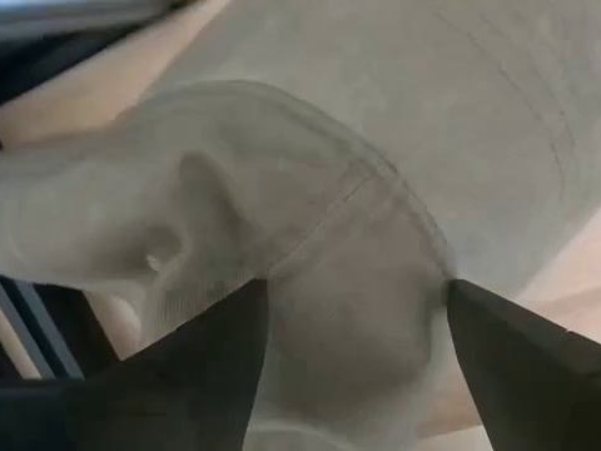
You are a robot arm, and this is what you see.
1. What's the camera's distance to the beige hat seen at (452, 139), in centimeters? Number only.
12.5
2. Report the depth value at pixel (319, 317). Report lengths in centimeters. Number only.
12.3
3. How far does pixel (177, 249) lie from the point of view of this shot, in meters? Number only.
0.127
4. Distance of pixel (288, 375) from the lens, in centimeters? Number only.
12.5
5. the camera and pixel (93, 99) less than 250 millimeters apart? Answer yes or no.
yes
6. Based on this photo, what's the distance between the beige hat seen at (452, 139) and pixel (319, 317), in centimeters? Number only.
6.9
